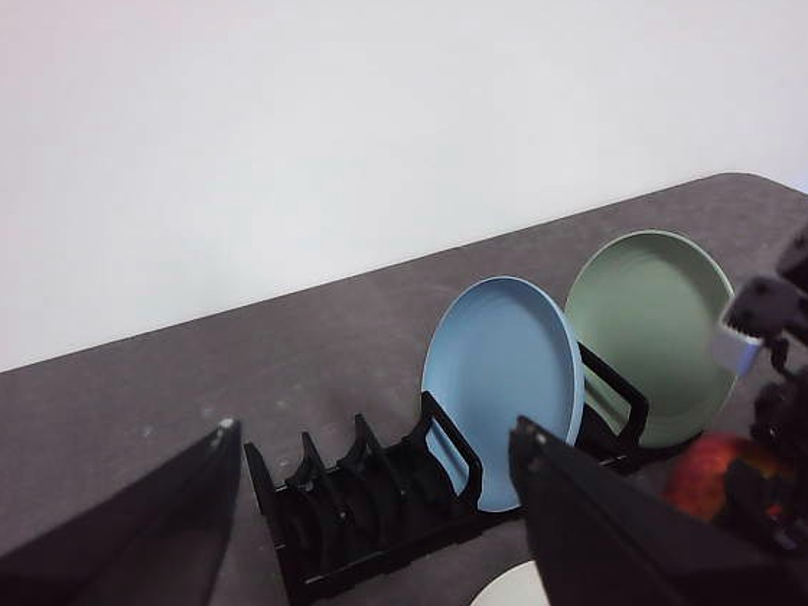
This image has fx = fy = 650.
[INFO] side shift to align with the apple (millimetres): right: 195
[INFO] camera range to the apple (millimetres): 404
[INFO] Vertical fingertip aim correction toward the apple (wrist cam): down
